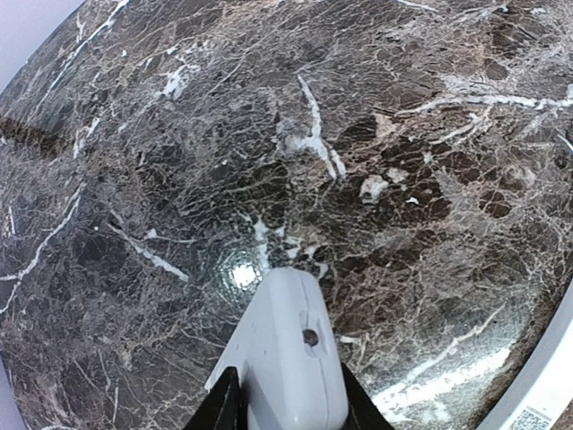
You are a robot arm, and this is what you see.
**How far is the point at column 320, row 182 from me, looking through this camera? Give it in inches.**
6.6 inches

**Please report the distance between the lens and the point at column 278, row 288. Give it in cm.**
8.5 centimeters

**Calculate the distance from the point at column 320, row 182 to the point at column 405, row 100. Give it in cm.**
6.9 centimeters

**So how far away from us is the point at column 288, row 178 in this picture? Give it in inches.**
6.8 inches

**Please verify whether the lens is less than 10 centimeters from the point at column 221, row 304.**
No

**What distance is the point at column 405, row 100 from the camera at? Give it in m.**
0.159 meters

